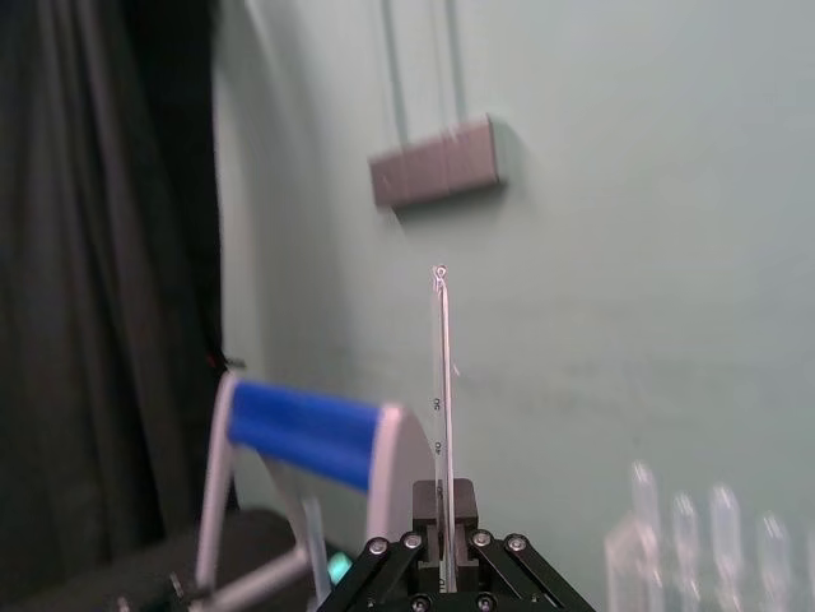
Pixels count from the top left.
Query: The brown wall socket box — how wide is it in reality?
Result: Roughly 92 millimeters.
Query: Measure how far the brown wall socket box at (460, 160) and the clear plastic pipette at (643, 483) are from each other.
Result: roughly 537 millimeters
